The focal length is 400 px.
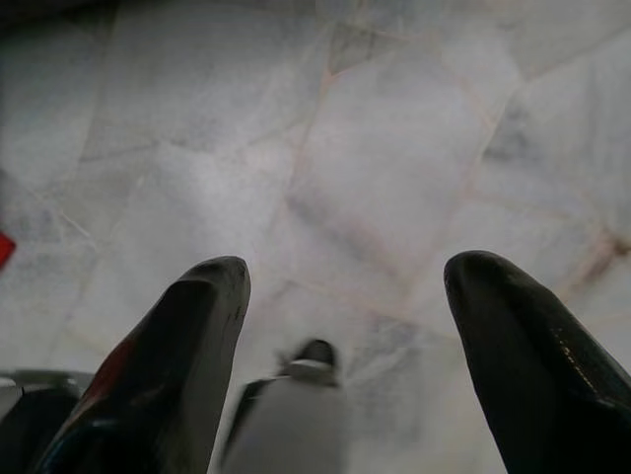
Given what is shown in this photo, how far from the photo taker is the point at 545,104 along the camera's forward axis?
65.7cm

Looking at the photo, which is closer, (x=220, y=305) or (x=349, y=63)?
(x=220, y=305)

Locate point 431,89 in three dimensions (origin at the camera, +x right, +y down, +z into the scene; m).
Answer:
(0.198, -0.247, 0.668)

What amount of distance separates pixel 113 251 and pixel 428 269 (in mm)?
529

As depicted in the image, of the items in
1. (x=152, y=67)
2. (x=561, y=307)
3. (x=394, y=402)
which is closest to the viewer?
(x=561, y=307)

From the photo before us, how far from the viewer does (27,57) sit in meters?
0.82

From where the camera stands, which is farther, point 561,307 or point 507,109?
point 507,109

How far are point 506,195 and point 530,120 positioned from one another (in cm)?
13.4

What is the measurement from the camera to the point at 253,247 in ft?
2.16

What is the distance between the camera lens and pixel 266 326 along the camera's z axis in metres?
0.64

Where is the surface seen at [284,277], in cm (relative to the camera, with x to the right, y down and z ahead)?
(-5.0, 7.1, 64.9)

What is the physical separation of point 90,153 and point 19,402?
0.52 m

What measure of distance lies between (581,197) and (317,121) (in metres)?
0.45

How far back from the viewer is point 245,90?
69.2cm

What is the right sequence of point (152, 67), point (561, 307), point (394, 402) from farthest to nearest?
point (152, 67)
point (394, 402)
point (561, 307)

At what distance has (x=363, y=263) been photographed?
0.64 meters

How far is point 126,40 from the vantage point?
0.78 metres

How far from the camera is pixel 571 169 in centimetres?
64.3

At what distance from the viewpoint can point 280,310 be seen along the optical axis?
25.33 inches

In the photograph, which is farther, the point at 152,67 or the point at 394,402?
the point at 152,67

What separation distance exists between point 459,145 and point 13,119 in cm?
83.6

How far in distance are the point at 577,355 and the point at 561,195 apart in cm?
68.7

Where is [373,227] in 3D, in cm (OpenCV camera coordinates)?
(9.6, -1.1, 64.9)
